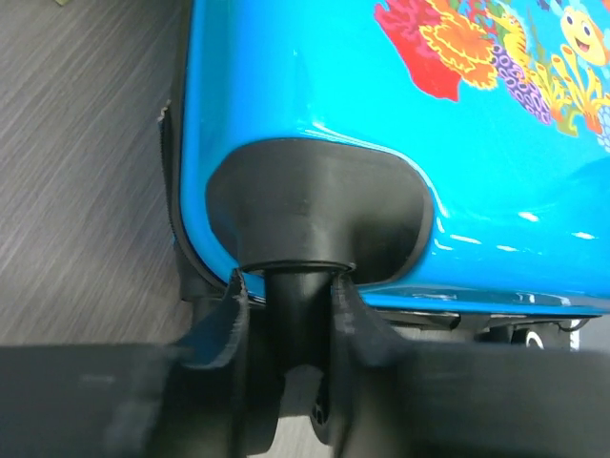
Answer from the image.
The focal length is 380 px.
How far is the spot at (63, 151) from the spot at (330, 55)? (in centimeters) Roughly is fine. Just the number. 25
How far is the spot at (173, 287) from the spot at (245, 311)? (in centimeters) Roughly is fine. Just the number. 22
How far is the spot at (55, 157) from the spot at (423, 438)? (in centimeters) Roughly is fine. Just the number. 33
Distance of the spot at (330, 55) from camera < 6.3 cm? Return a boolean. False
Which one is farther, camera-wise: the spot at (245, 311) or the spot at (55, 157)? spot at (55, 157)
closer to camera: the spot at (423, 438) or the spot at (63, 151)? spot at (423, 438)
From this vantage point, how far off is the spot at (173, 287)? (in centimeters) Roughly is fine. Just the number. 30
